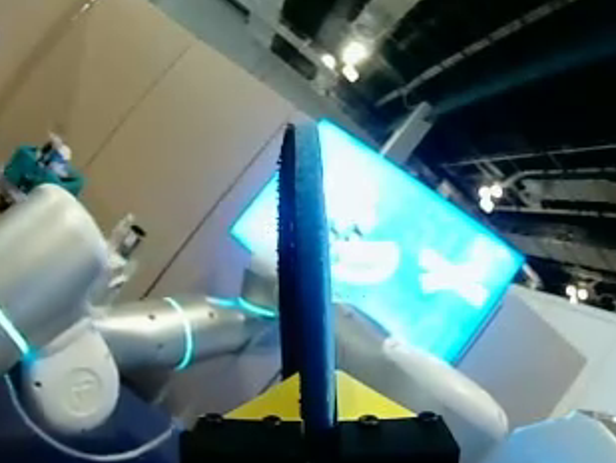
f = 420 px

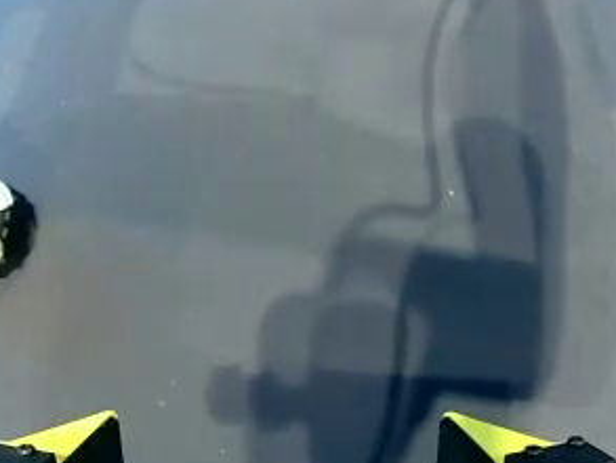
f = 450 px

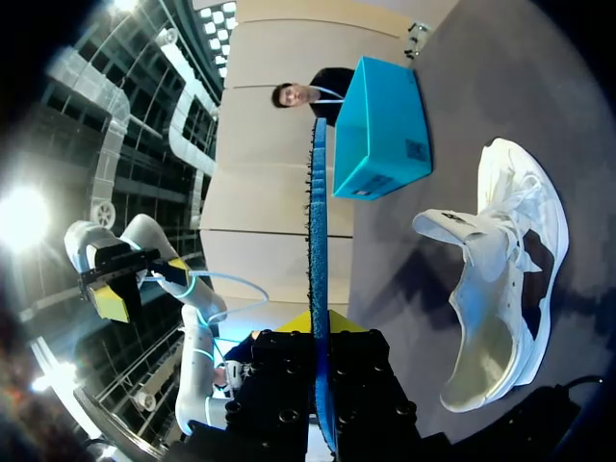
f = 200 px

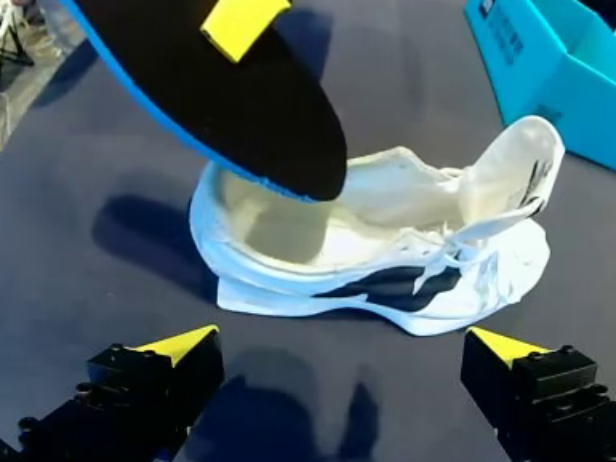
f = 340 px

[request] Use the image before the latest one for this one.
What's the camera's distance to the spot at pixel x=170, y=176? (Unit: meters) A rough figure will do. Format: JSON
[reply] {"value_m": 4.5}
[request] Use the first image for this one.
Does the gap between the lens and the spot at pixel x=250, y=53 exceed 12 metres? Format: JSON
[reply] {"value": false}
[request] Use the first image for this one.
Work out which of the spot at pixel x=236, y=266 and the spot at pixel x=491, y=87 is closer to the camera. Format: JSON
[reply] {"value": "spot at pixel x=236, y=266"}
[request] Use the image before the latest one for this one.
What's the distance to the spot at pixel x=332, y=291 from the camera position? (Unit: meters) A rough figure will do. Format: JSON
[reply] {"value_m": 1.9}
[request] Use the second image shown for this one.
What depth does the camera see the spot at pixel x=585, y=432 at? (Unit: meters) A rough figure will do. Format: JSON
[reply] {"value_m": 0.3}
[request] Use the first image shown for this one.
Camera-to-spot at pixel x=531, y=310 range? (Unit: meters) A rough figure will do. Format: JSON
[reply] {"value_m": 2.2}
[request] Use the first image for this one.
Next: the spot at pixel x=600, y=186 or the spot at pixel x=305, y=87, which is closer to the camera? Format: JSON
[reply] {"value": "spot at pixel x=600, y=186"}
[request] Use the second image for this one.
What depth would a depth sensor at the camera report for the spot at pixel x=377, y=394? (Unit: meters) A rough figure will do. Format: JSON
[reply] {"value_m": 0.3}
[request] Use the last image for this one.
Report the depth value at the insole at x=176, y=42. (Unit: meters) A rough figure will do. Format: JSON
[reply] {"value_m": 0.1}
